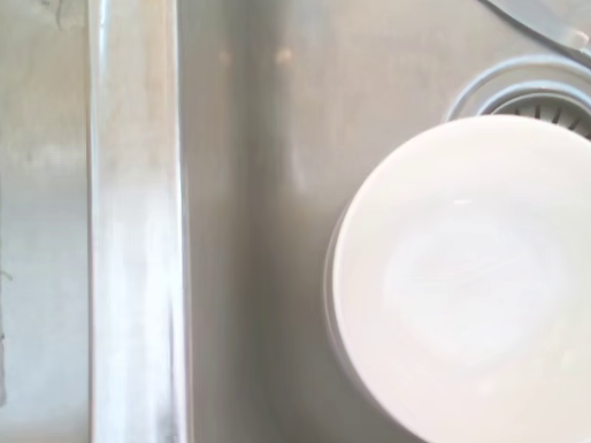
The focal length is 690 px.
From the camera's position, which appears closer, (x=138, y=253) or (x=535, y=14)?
(x=138, y=253)

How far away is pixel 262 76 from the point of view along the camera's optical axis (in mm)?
420

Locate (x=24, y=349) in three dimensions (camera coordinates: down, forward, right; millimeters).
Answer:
(76, 417, -161)

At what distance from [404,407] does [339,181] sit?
0.511ft

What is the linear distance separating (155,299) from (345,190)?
0.674 feet

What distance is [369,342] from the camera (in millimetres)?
316

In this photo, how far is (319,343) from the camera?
417mm

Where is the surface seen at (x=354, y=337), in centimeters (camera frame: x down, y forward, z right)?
(5.3, 31.3, 2.7)

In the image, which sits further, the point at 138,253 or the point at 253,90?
the point at 253,90

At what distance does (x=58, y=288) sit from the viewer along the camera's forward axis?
42.0 cm

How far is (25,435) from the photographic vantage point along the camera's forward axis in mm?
412

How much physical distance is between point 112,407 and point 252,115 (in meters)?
0.23

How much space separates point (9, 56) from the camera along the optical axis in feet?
1.42

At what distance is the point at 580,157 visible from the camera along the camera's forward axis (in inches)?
12.69

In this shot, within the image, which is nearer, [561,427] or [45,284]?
[561,427]

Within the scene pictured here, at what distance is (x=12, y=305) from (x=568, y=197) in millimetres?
319

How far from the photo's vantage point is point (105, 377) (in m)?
0.23

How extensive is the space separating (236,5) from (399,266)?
185 millimetres

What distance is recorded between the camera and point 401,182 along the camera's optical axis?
32.3cm

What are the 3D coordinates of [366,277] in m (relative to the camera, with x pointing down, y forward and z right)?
(0.026, 0.321, 0.033)

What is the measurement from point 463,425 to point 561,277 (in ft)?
0.28
